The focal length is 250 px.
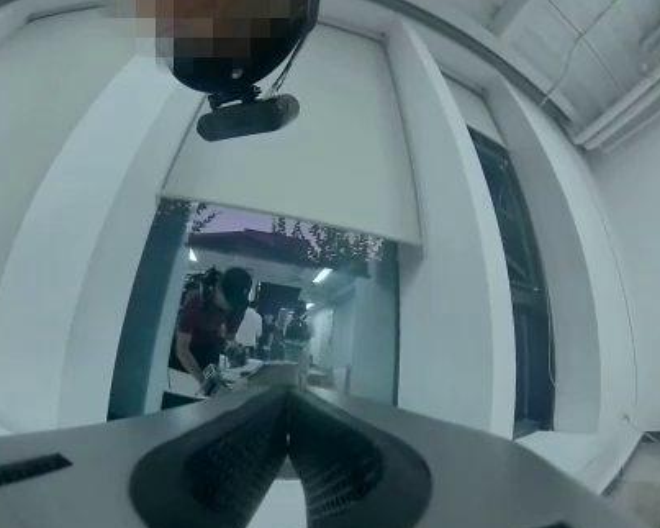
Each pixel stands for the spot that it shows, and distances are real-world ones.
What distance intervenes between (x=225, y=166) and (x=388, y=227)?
499 millimetres

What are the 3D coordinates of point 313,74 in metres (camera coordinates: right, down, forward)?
(-0.047, -0.795, 0.893)

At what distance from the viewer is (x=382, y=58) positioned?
1.16m

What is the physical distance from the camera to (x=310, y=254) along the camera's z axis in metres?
1.02

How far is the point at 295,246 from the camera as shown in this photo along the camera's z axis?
100.4 centimetres

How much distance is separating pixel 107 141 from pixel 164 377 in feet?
2.47

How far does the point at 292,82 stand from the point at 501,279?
96.3 cm

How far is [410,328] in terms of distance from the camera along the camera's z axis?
77.0 centimetres

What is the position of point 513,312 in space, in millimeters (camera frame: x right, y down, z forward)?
(880, 225, 1060)

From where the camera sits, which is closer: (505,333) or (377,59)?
(505,333)

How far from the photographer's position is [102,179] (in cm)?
34.9

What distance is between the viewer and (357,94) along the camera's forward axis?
930mm

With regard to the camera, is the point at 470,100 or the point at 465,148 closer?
the point at 465,148

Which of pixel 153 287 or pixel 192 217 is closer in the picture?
pixel 153 287

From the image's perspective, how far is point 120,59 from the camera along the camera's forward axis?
54.7 cm

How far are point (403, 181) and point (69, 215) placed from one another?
3.002ft

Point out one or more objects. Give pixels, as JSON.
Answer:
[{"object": "window", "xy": [267, 309]}]

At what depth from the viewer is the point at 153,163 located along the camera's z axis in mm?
473
